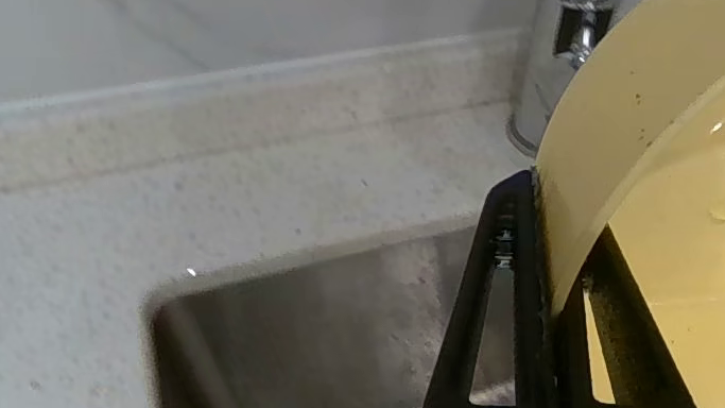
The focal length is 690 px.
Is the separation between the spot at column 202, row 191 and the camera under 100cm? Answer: Yep
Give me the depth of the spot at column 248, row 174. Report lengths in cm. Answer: 41.9
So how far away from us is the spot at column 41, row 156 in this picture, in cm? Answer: 42.8
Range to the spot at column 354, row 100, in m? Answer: 0.461
